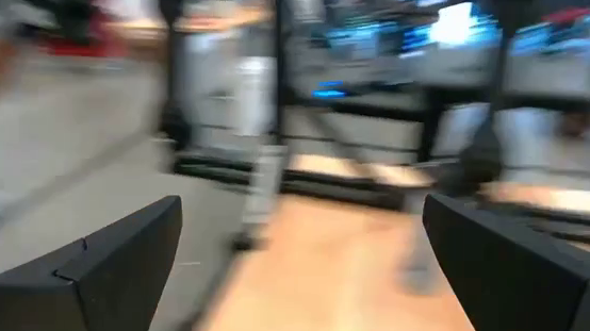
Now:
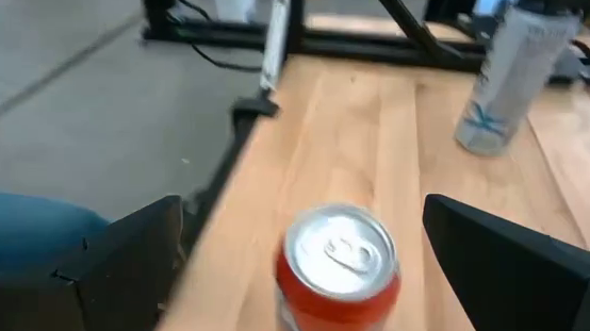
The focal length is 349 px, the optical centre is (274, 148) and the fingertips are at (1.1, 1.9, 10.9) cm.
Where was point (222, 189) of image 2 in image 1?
[203, 321]
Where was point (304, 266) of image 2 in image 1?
out of view
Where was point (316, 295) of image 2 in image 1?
out of view
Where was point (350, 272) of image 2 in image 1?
out of view
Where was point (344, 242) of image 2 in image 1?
out of view
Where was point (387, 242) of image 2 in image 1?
out of view
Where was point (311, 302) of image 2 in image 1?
out of view
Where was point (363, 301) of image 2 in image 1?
out of view
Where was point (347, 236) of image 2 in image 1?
out of view
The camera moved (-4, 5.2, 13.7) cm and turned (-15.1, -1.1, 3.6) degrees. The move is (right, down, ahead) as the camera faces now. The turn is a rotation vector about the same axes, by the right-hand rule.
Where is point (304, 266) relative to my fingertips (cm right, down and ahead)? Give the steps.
In image 1: out of view, so can't triangulate
Depth by eye ≈ 16.1 cm
Right of the camera = (x - centre x) · depth / focal length = (304 - 274) · 16.1 / 349 = 1.4 cm
Down from the camera = (y - centre y) · depth / focal length = (266 - 148) · 16.1 / 349 = 5.4 cm
From the fingertips = (right, down, depth) - fingertips = (1.4, 5.4, 16.1) - (1.1, 1.9, 10.9) = (0.3, 3.5, 5.2) cm
If I closed now, would that point be between the fingertips? no
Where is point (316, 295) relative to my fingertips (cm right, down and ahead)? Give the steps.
In image 1: out of view, so can't triangulate
Depth by eye ≈ 15.4 cm
Right of the camera = (x - centre x) · depth / focal length = (316 - 274) · 15.4 / 349 = 1.9 cm
Down from the camera = (y - centre y) · depth / focal length = (295 - 148) · 15.4 / 349 = 6.5 cm
From the fingertips = (right, down, depth) - fingertips = (1.9, 6.5, 15.4) - (1.1, 1.9, 10.9) = (0.8, 4.6, 4.5) cm
If I closed now, would that point be between the fingertips? no
